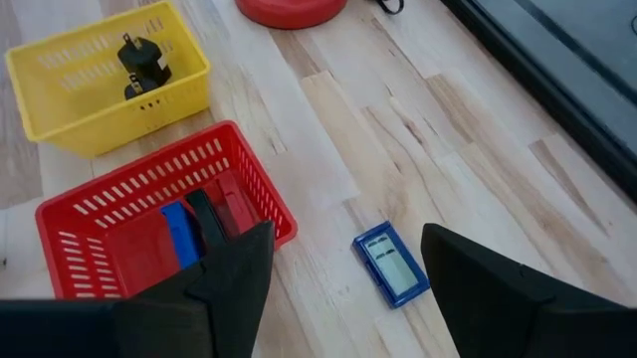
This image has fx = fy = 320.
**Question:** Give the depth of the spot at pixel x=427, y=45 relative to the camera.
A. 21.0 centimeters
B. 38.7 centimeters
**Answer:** B. 38.7 centimeters

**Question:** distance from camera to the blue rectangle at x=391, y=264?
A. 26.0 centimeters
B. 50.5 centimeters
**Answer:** A. 26.0 centimeters

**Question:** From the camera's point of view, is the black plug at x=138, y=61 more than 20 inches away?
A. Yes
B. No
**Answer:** B. No

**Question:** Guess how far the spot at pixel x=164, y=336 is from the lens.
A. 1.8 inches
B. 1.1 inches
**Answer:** A. 1.8 inches

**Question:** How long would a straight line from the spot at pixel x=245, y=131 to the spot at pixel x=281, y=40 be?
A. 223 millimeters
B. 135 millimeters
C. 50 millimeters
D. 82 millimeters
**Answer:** B. 135 millimeters

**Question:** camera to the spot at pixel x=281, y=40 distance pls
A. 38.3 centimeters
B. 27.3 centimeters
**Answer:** A. 38.3 centimeters

